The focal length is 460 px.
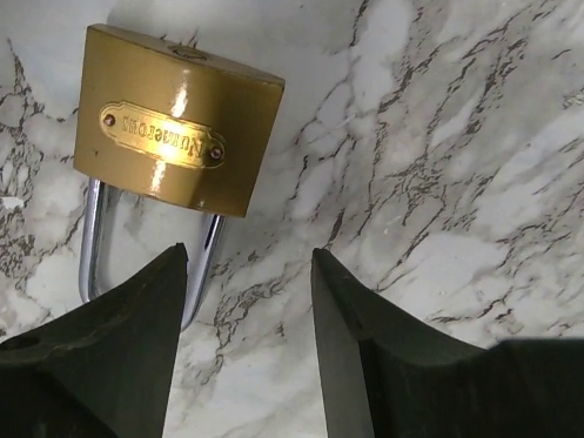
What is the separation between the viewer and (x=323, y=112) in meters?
0.142

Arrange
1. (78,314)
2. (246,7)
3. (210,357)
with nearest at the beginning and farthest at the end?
(78,314)
(246,7)
(210,357)

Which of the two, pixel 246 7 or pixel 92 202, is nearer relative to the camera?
pixel 246 7

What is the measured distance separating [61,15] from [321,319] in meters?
0.116

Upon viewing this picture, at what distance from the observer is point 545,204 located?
15.5 cm

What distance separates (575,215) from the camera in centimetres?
15.7

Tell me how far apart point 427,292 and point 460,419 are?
134 mm

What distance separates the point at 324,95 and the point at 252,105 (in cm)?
2.5

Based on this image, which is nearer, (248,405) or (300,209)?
(300,209)

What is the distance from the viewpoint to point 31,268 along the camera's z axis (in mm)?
177

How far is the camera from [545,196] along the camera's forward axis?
0.505 feet

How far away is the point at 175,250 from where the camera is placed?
0.460 feet

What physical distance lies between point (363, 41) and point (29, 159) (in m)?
0.118

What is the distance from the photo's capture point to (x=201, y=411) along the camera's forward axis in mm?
214

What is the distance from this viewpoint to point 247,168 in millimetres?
138

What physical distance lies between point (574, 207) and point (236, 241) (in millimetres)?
114

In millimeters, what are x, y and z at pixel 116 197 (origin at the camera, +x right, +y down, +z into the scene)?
(-62, -8, 160)

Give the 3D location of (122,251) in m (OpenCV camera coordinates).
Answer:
(-0.064, 0.012, 0.171)

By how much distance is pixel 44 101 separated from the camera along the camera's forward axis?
0.143 m

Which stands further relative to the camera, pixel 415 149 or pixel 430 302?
pixel 430 302

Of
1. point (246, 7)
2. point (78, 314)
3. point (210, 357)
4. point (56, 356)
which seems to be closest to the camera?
point (56, 356)

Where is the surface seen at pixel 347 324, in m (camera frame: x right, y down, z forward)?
(0.010, 0.020, 0.087)

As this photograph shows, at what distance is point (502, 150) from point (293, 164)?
0.066 m
